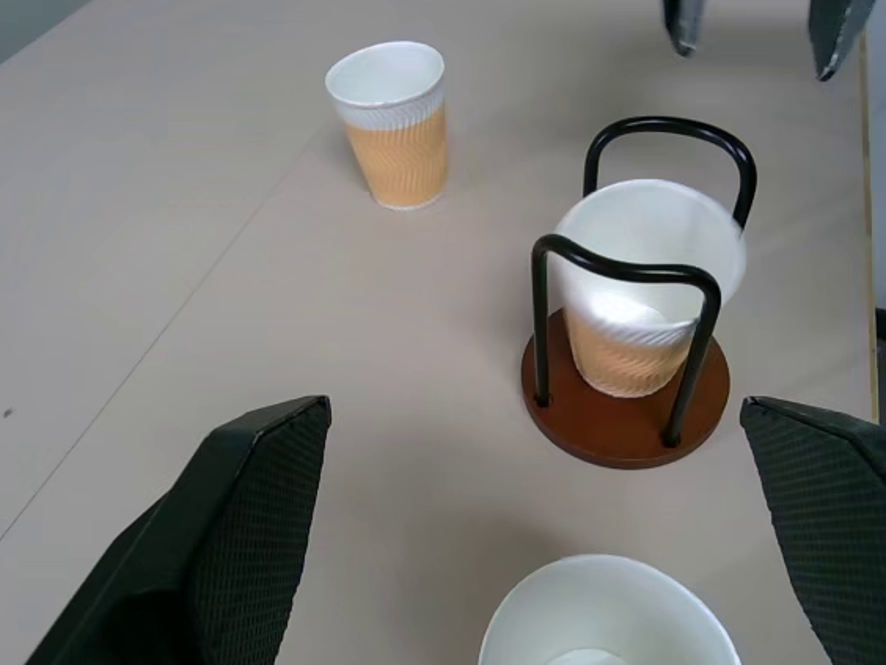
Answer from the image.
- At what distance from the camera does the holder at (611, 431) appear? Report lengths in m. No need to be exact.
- From where the picture was taken, the holder at (611, 431) is about 0.30 meters away.
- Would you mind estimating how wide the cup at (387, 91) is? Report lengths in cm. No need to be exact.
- To grasp the cup at (387, 91), the gripper must open about 6 centimeters.
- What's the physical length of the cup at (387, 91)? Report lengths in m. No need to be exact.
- The longest measurement of the cup at (387, 91) is around 0.10 meters.
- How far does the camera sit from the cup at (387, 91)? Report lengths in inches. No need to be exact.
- The cup at (387, 91) lies at roughly 15 inches from the camera.
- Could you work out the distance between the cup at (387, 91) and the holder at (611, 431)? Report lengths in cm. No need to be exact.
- The real-world distance between the cup at (387, 91) and the holder at (611, 431) is approximately 26 centimeters.
